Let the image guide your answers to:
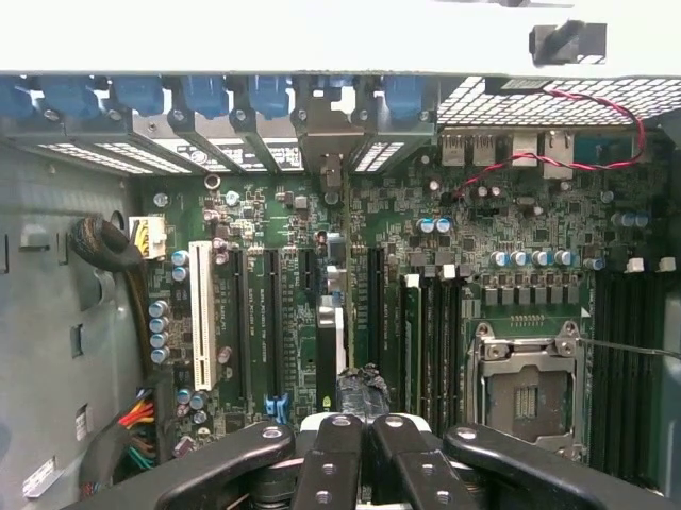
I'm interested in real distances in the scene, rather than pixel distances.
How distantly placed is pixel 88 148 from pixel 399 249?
16.7 centimetres

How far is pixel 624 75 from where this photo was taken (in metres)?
0.103

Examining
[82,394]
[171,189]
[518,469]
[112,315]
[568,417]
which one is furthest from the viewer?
[568,417]

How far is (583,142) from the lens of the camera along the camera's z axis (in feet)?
0.806

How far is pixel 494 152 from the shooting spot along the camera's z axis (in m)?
0.237

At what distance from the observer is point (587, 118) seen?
20.3 cm

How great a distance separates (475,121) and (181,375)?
217 mm

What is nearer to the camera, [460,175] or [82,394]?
[82,394]

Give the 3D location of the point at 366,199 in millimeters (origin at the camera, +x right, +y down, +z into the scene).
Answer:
(16, -36, 251)

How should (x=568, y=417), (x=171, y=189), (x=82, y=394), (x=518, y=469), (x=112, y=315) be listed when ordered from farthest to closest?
(x=568, y=417) > (x=171, y=189) > (x=112, y=315) > (x=82, y=394) > (x=518, y=469)

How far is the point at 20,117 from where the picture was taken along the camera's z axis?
0.133m

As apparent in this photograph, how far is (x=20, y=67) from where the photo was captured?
0.097 metres

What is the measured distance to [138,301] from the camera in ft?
0.794

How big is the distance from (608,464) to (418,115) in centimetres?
26.6

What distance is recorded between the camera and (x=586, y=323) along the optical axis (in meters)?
0.263

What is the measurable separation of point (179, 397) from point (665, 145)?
1.056 feet

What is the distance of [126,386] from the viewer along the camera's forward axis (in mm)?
234

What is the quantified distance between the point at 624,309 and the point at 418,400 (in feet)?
0.469

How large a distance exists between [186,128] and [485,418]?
23.6 cm

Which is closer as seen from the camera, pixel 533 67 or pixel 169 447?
pixel 533 67

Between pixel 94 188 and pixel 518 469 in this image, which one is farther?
pixel 94 188

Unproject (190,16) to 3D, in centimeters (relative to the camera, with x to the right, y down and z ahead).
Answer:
(-3.5, -5.7, 9.6)

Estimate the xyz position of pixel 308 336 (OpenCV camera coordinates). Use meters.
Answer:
(-0.019, 0.047, 0.255)
